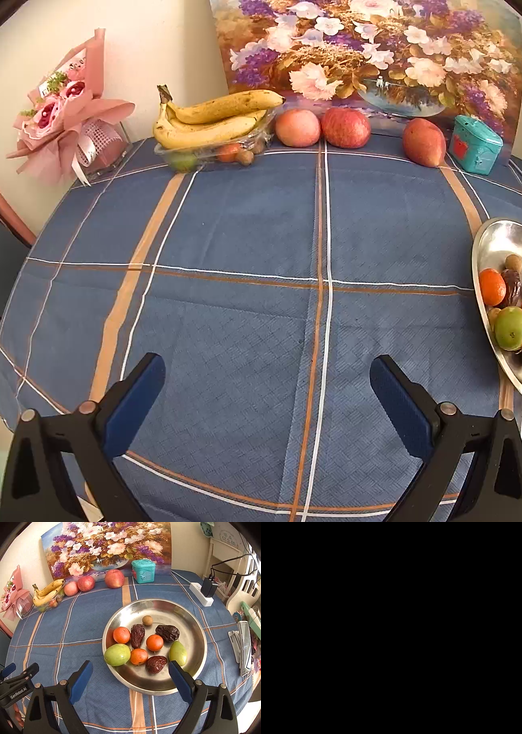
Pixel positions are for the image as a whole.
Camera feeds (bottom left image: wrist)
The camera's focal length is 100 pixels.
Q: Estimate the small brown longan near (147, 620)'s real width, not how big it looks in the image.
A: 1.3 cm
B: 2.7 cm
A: B
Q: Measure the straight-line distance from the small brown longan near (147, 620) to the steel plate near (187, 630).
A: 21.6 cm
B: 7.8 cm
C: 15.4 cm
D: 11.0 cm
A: D
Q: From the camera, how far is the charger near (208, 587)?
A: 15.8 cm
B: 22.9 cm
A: B
